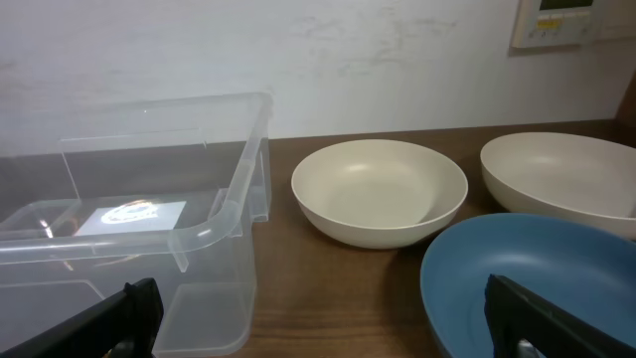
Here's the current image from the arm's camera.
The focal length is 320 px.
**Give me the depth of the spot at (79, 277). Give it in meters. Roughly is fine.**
About 0.20 m

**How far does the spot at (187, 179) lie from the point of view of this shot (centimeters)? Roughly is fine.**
About 45 cm

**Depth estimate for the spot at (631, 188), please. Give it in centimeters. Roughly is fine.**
About 38 cm

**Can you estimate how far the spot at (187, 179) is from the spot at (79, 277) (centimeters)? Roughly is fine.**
About 26 cm

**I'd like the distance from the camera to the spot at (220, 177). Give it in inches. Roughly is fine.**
About 18 in

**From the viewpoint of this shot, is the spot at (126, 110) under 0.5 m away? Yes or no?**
Yes

